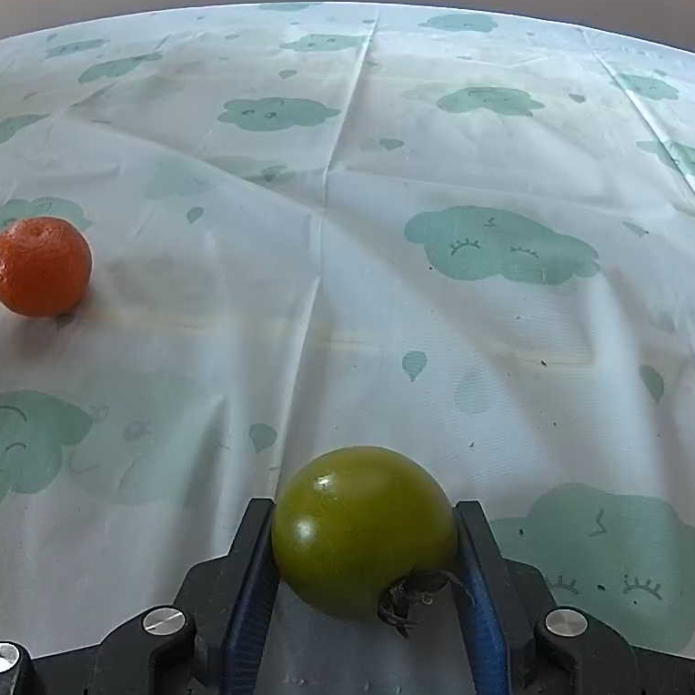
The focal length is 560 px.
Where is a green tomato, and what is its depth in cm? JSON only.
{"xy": [360, 519], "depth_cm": 9.7}
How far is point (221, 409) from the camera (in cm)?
15.0
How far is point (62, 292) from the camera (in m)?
0.164
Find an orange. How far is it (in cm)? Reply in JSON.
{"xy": [37, 269], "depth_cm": 15.8}
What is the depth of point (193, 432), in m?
0.145
